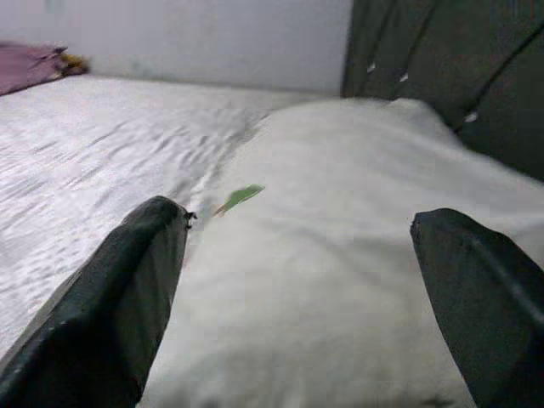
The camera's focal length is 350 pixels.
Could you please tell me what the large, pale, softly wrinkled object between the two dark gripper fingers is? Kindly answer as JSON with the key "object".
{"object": "pillow"}

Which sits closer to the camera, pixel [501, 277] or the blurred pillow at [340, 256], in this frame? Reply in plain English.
Pixel [501, 277].

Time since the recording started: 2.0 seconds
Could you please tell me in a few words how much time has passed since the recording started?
2.0 seconds

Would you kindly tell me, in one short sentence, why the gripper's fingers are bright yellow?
The gripper's fingers are actually black or very dark, not bright yellow.

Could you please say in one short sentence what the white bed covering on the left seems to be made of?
It seems to be made of fabric.

